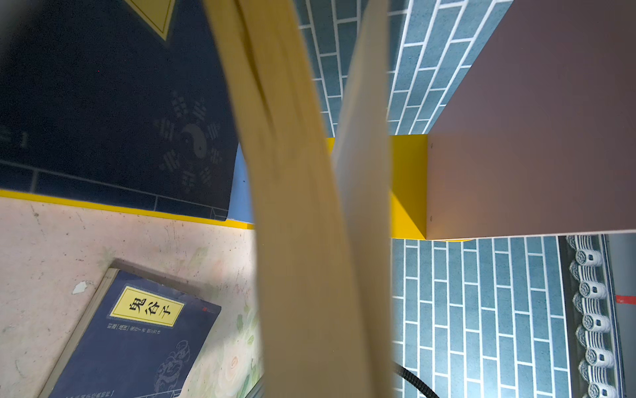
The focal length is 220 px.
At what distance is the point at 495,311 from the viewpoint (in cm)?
64.3

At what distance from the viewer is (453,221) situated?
0.32 meters

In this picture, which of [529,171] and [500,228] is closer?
[529,171]

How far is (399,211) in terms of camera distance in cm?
44.9

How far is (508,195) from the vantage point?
0.20 meters

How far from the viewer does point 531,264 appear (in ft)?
2.10

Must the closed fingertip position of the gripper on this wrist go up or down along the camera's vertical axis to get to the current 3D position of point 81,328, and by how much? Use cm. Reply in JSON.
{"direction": "down", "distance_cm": 5.0}

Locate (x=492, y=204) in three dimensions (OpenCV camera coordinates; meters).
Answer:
(0.187, -0.013, 0.227)

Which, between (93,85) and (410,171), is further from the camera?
(410,171)

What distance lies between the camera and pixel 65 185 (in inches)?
3.44

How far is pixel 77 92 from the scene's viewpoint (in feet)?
0.29

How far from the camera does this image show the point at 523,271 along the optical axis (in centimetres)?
64.1

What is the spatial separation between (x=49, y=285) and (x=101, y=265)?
0.137ft

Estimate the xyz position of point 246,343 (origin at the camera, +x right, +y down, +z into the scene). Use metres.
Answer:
(-0.157, 0.296, 0.565)

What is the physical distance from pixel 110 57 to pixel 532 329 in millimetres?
946

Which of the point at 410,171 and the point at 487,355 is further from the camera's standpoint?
the point at 487,355

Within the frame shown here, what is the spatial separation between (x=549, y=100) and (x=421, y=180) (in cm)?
28.4

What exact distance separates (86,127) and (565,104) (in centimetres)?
27.5

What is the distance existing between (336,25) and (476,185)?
0.35 meters

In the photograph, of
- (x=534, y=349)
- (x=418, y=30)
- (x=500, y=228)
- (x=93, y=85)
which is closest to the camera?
(x=93, y=85)

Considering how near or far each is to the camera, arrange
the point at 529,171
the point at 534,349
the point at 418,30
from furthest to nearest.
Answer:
the point at 534,349 > the point at 418,30 > the point at 529,171

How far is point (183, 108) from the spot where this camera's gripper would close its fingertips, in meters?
0.14

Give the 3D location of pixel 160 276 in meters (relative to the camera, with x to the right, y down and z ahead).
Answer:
(-0.208, 0.076, 0.312)

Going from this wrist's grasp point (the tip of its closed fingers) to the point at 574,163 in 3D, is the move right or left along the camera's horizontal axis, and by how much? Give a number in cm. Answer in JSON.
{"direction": "right", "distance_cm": 17.1}

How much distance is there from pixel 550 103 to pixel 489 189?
87mm

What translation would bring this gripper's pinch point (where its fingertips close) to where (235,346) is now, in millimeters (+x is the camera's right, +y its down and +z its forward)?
(-169, 223, 418)

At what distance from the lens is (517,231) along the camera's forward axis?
189 millimetres
